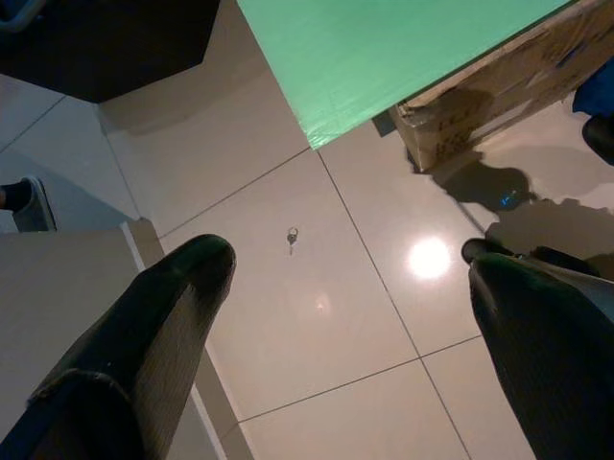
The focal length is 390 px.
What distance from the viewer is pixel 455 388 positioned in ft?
2.677

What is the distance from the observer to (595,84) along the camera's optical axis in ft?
2.204

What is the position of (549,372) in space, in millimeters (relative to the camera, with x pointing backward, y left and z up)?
(-68, -42, -24)

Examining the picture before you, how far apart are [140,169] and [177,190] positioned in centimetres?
12.4

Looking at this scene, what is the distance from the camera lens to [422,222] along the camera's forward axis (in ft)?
2.656

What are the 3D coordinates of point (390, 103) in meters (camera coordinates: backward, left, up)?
(-0.318, -0.065, 0.109)

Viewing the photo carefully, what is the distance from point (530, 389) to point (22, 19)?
0.954 meters

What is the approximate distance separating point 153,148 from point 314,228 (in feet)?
1.537

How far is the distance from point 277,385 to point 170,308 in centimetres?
92.7

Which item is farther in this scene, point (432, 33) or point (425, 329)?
point (425, 329)

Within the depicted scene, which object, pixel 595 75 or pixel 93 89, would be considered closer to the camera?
pixel 595 75

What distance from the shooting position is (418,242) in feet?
2.672

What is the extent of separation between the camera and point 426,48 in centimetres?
30.8

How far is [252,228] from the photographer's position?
3.000ft

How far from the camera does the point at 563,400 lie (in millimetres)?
65

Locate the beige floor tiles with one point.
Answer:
(317,316)

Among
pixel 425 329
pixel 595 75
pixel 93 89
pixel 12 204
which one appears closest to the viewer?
pixel 595 75

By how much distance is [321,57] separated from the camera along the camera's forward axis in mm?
328
